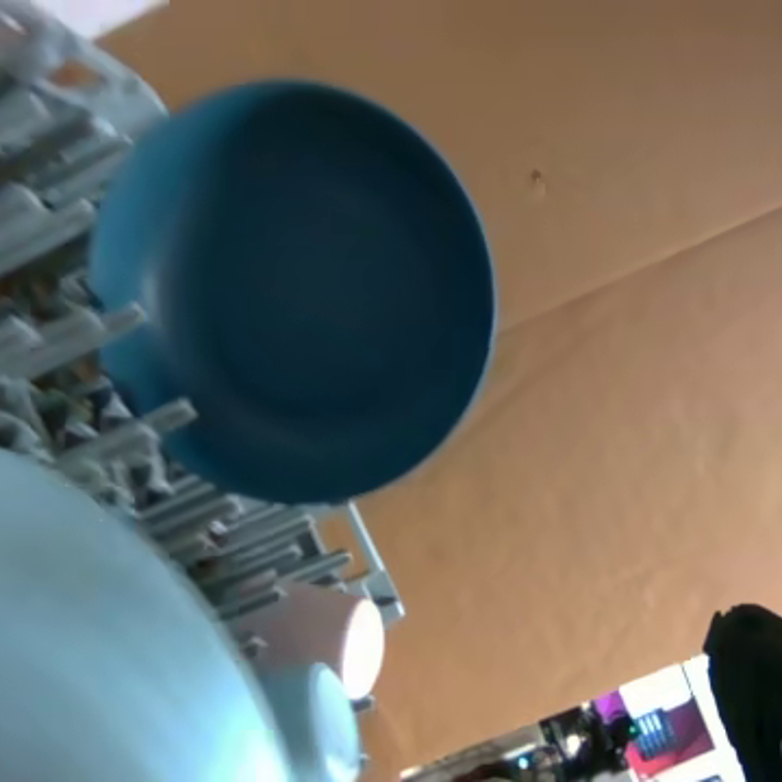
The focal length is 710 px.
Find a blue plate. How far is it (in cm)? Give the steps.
Pixel: (287, 237)
Endpoints: (293, 83), (293, 502)
Size in the image = 502 - 83 = 419 px
True size ≈ 20.4 cm
Depth = focal length * true size / size in the image = 710 * 20.4 / 419 = 34.6 cm
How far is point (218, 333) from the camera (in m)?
0.386
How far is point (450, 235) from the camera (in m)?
0.336
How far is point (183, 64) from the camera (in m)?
0.660
